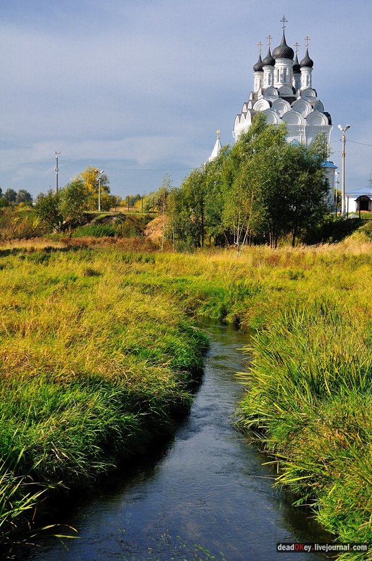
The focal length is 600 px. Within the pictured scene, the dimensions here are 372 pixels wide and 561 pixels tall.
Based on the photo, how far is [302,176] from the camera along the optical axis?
36938 millimetres

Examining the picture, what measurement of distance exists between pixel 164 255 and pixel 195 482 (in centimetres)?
2077

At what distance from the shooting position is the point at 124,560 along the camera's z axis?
4805mm

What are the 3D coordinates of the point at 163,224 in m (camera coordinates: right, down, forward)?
(-1.57, -3.91, 41.88)

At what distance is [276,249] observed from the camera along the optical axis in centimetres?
2730

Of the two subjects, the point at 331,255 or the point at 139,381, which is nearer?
the point at 139,381

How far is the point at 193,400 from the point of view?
891cm

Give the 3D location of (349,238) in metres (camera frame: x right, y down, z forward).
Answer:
(9.24, -2.37, 33.72)

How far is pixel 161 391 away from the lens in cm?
790

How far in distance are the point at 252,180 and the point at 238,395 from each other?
24.3 m

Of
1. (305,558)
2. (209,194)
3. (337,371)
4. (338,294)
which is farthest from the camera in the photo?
(209,194)

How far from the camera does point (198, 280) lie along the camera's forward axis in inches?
805

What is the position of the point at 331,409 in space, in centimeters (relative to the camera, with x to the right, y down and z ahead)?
(146, 130, 600)

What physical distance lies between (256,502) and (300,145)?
123 feet

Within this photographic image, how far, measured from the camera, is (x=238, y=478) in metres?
6.32

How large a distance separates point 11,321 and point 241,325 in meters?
7.44

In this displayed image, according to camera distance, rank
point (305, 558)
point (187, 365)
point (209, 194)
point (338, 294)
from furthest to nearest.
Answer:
point (209, 194), point (338, 294), point (187, 365), point (305, 558)

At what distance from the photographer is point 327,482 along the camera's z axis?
5.48 m

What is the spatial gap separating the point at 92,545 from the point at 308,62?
7766 cm

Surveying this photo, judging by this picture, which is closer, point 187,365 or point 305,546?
point 305,546

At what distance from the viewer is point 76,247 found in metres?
30.8

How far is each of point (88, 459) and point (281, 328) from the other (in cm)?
399
